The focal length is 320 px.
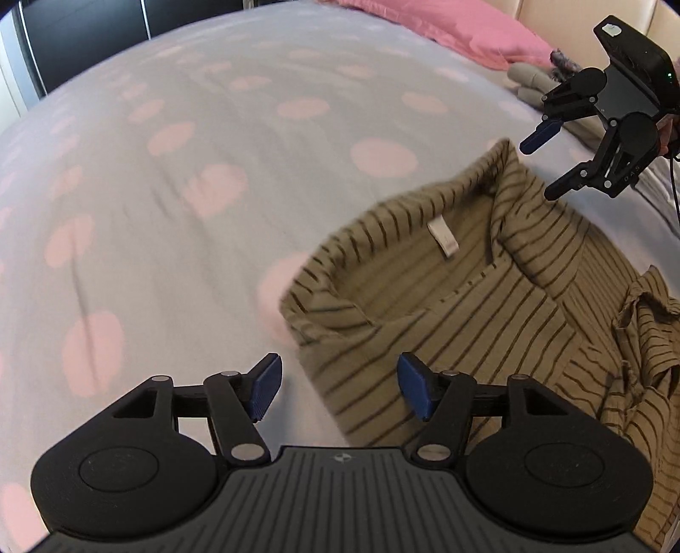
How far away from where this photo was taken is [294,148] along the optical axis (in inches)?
12.12

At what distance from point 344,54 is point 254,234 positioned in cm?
48.2

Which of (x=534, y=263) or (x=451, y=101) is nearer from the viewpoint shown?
(x=534, y=263)

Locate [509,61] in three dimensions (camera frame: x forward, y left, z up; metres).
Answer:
(0.565, -0.417, 0.552)

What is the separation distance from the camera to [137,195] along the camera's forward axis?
268 millimetres

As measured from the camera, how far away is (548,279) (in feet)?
0.668

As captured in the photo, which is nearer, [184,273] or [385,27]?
[184,273]

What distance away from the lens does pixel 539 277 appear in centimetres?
20.5

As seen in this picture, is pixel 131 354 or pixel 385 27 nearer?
pixel 131 354

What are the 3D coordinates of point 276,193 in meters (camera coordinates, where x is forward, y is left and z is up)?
(0.270, 0.058, 0.078)

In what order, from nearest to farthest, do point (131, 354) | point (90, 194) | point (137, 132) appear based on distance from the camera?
point (131, 354), point (90, 194), point (137, 132)

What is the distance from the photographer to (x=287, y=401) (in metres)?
0.178

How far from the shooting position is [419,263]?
8.51 inches

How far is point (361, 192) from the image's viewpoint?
27.5 cm

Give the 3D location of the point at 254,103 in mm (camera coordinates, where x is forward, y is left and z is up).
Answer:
(367, 118, 240)

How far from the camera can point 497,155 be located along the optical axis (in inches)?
9.54

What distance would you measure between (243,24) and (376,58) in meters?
0.558

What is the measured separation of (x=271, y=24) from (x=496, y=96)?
26.86 inches

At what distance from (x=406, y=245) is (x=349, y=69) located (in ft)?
1.347

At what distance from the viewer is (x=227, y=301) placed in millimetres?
212

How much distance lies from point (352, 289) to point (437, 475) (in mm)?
157

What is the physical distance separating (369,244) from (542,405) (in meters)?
0.155

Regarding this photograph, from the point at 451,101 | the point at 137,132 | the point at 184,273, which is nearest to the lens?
the point at 184,273
